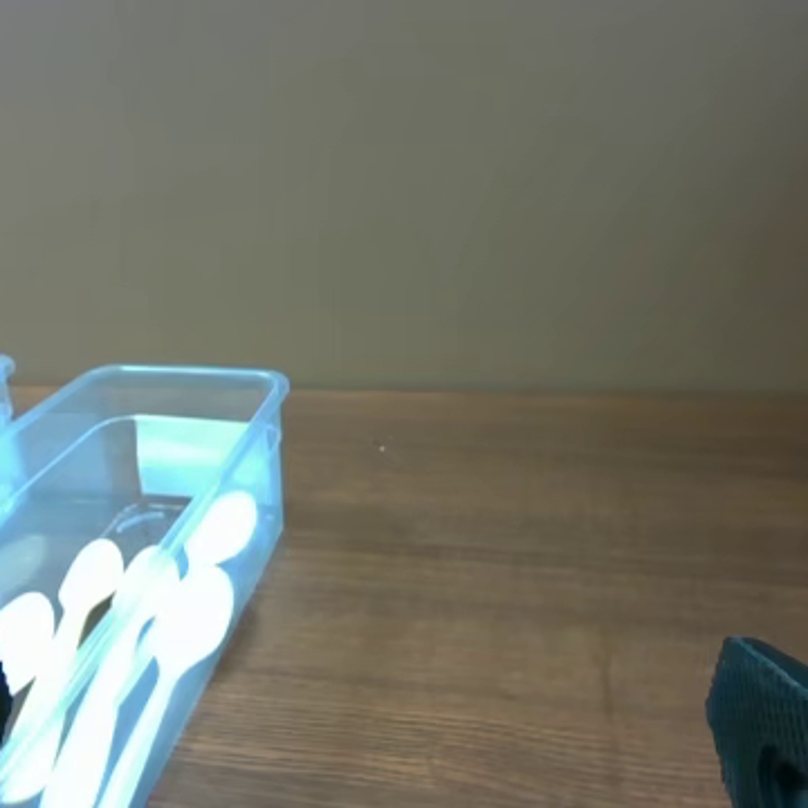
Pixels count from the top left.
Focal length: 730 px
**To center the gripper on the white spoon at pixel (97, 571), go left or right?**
left

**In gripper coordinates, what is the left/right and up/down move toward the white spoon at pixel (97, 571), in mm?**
145 left, 180 down

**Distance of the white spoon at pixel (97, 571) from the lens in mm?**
400

